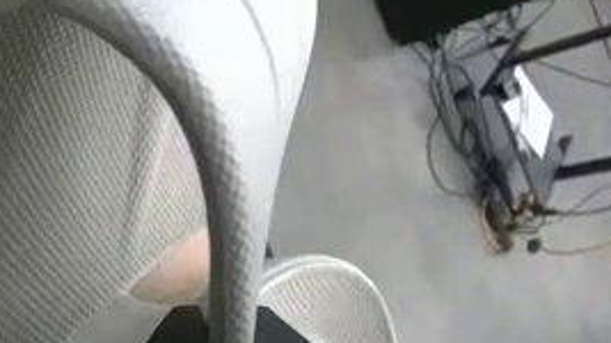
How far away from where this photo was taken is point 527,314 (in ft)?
9.838

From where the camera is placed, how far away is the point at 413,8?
99.57 inches

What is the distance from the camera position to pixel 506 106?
9.634 ft

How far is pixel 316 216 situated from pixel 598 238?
7.065 ft

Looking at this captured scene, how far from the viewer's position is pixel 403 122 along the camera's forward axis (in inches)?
101.80

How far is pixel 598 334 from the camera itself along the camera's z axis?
3.533 m

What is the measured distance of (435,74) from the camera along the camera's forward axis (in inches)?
111.63

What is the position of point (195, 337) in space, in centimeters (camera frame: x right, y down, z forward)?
(-1.4, 2.1, 9.2)

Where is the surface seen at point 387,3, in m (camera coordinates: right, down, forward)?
(0.255, -0.549, 2.558)

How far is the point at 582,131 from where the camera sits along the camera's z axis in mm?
3537

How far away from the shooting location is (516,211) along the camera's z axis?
2.968 m

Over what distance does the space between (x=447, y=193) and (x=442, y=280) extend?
12.93 inches

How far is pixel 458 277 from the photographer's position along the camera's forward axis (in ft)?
8.675

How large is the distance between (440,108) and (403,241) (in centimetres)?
61.5

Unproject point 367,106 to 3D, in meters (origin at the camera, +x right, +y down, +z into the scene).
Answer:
(0.181, -0.203, 2.423)
